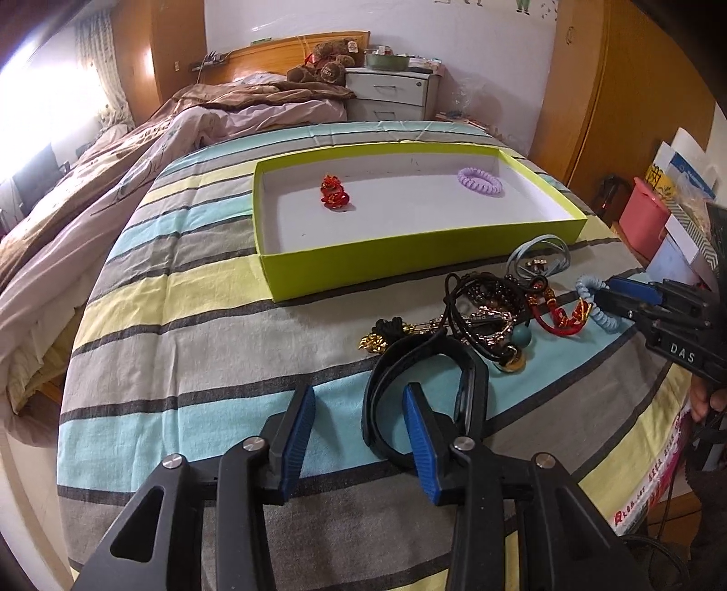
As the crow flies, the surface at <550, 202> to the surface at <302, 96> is 1166 mm.
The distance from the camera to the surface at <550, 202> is 226 mm.
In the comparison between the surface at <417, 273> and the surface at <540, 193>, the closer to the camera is the surface at <417, 273>.
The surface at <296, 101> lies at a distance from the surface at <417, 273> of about 1179 mm.
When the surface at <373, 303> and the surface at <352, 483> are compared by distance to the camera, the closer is the surface at <352, 483>.
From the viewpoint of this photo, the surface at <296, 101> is 893 mm away.
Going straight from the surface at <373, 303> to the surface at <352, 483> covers 98 mm.
